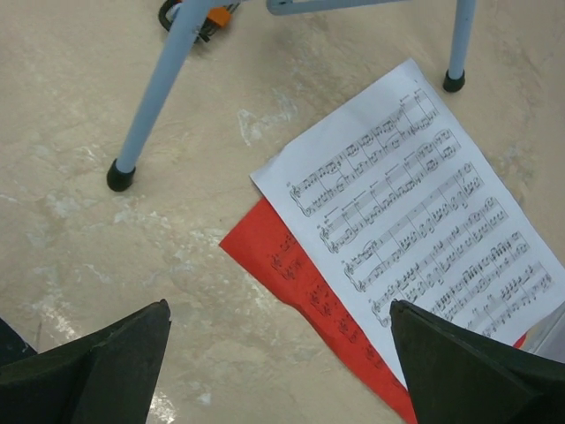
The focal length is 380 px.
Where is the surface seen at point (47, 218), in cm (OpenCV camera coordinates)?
(-18.3, 0.5, 29.8)

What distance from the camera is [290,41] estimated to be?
35.6 centimetres

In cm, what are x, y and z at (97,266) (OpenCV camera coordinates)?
(-14.7, 4.3, 30.3)

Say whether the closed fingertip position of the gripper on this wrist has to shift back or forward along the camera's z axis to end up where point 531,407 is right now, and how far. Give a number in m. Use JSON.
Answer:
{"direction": "back", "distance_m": 0.082}

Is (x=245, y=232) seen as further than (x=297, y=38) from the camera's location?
No

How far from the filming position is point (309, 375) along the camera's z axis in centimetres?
33.6

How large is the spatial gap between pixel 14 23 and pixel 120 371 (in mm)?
325

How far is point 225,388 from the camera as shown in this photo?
1.046 feet

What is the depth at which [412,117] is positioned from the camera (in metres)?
0.376

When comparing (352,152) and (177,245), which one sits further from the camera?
(352,152)

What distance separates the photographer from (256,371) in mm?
326

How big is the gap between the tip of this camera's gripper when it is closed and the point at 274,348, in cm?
20.2

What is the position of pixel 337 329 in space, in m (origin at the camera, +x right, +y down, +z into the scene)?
(0.049, 0.106, 0.341)

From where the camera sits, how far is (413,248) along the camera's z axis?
36.8 centimetres

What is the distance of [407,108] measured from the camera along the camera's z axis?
374 mm

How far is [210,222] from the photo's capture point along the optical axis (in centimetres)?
32.7

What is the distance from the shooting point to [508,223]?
15.37 inches

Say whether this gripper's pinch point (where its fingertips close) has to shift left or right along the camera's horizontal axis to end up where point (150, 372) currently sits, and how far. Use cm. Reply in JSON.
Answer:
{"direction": "left", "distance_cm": 4.2}

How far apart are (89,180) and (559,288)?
463 mm

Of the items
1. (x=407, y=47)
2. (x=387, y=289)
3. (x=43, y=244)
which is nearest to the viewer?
(x=43, y=244)

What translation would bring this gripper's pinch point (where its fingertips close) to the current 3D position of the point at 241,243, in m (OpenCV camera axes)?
(-0.034, -0.011, 0.184)

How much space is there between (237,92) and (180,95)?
0.049 m

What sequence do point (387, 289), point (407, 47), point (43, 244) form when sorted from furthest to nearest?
1. point (407, 47)
2. point (387, 289)
3. point (43, 244)

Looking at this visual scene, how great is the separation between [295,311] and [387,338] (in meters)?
0.093

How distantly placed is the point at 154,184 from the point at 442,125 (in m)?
0.281

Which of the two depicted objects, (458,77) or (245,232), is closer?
(245,232)

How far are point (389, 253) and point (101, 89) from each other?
28.9 cm
